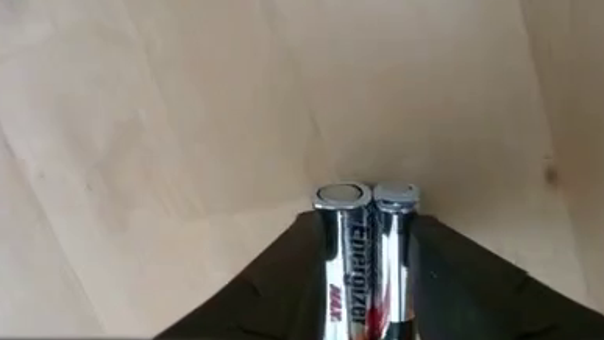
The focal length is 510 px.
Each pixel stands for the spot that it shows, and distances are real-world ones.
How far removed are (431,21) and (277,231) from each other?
6.5cm

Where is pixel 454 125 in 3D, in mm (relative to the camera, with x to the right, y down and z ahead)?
(33, -9, 105)

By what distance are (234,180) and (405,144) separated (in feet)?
0.148

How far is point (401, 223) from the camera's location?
103 millimetres

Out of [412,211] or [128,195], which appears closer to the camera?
[412,211]

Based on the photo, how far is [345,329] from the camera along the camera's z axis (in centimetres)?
10.9

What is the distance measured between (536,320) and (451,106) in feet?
0.177

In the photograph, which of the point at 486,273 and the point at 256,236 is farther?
the point at 256,236

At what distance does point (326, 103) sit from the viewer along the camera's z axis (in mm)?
114

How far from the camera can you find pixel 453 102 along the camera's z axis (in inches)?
4.08

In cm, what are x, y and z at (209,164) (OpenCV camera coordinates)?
(-2.3, -0.2, 13.2)

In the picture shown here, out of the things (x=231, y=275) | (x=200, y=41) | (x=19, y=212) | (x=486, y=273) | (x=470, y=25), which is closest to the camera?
(x=486, y=273)

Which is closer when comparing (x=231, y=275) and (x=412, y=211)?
(x=412, y=211)

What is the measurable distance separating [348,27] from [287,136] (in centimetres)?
3.0

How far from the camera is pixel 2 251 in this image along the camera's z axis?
0.174 m

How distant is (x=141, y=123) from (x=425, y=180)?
75 millimetres

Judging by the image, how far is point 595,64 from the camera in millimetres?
91

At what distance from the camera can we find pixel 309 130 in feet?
0.387

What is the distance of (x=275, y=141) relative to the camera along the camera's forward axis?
0.122m

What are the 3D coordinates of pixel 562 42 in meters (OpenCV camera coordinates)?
(0.050, -0.024, 0.092)

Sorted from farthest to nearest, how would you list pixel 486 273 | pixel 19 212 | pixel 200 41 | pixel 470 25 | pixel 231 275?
pixel 19 212 → pixel 231 275 → pixel 200 41 → pixel 470 25 → pixel 486 273

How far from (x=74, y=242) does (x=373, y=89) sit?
0.107 m

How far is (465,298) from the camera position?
7.4cm
